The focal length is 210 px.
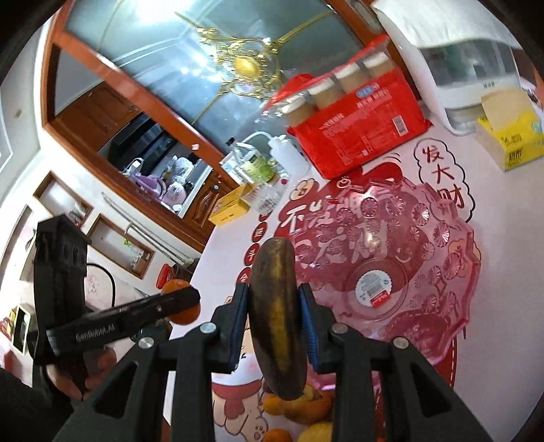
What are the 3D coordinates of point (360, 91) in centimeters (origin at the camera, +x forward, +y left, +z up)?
(29.2, -16.2, 26.2)

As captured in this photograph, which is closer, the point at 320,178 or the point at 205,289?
the point at 320,178

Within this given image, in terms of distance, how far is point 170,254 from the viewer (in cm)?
153.0

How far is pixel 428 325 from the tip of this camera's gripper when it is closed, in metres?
0.201

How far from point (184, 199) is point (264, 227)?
1.191 meters

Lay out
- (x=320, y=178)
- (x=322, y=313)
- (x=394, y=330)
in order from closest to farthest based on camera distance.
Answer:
(x=322, y=313)
(x=394, y=330)
(x=320, y=178)

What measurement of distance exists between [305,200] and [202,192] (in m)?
1.319

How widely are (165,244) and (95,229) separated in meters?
0.683

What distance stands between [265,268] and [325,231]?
26.4 centimetres

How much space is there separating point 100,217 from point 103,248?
0.262 meters

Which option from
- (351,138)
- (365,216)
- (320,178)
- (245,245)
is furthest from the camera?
(245,245)

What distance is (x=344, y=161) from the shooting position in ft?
1.326

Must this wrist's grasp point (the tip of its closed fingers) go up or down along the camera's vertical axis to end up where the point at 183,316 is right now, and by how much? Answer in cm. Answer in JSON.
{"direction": "down", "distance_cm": 3.4}

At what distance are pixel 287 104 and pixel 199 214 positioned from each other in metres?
1.341

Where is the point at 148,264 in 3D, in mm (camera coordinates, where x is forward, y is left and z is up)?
(1529, 1060, -259)

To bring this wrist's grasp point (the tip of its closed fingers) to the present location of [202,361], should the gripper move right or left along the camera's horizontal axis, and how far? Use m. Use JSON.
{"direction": "left", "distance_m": 0.026}

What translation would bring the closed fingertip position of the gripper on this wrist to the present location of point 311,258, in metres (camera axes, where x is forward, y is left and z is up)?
(0.227, -0.067, -0.007)

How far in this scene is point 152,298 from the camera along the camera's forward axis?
0.141 m

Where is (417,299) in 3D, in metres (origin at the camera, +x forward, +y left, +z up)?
(0.199, -0.176, -0.079)

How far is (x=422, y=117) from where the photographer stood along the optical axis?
0.300m

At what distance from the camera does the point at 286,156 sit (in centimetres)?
52.4

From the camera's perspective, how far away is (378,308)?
0.234 meters

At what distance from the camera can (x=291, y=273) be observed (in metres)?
0.120

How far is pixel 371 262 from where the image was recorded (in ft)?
0.925

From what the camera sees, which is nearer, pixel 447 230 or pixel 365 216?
pixel 447 230

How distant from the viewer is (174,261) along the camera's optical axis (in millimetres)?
1547

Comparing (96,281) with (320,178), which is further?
(96,281)
